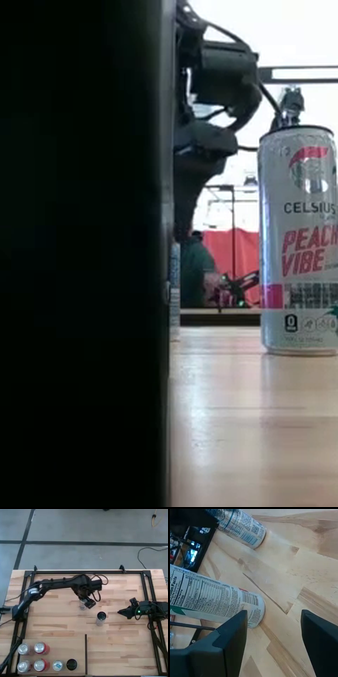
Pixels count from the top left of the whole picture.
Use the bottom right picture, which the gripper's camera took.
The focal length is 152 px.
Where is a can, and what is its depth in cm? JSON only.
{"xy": [202, 600], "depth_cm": 18.0}
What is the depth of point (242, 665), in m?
0.25
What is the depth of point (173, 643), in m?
0.46
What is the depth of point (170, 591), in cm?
15.9
